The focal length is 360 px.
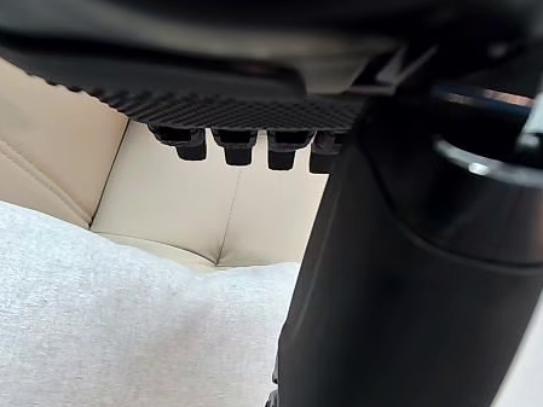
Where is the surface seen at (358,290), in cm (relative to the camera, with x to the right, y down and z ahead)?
(1.4, 1.4, 5.6)

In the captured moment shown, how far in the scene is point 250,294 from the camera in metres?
0.274

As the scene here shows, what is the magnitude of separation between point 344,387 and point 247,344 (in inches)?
7.78

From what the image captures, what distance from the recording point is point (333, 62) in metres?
0.053

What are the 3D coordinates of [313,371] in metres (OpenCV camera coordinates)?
(0.008, 0.031, 0.065)

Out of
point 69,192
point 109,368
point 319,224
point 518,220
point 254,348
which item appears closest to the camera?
point 518,220

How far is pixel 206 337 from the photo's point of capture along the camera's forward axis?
0.760 ft

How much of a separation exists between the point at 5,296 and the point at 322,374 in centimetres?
17.9

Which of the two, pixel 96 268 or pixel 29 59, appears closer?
pixel 29 59

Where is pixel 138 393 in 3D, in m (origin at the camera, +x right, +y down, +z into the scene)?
(-0.072, 0.103, 0.192)

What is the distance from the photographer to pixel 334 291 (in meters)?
0.060

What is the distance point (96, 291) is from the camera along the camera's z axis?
0.201 metres

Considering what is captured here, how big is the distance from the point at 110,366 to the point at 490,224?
7.88 inches

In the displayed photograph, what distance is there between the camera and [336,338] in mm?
60

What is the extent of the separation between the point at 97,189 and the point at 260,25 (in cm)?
45.0

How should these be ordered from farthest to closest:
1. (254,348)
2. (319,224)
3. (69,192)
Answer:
(69,192)
(254,348)
(319,224)

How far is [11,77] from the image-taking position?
325 millimetres

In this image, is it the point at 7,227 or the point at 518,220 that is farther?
the point at 7,227

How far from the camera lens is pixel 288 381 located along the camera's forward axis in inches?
2.92

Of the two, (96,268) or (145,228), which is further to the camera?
(145,228)

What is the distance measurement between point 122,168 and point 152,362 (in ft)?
1.029

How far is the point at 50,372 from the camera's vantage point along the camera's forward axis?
0.169 meters

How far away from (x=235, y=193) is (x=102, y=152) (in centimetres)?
17.1
